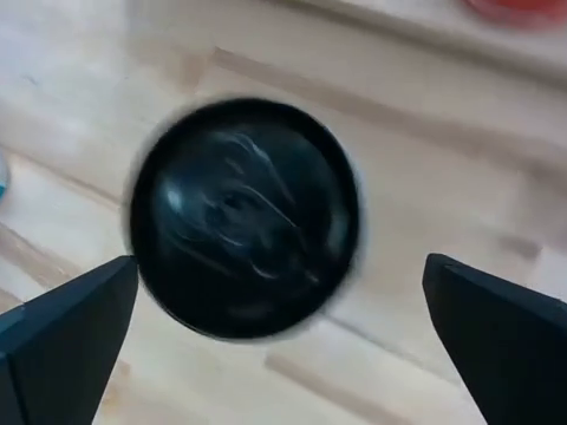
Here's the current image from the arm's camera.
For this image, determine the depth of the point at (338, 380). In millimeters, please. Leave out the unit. 235
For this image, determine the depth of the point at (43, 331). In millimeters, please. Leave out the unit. 61
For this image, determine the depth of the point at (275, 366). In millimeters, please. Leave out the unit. 240
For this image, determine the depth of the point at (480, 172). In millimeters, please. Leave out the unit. 224
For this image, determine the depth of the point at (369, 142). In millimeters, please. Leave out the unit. 233
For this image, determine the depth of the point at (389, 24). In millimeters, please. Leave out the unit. 190
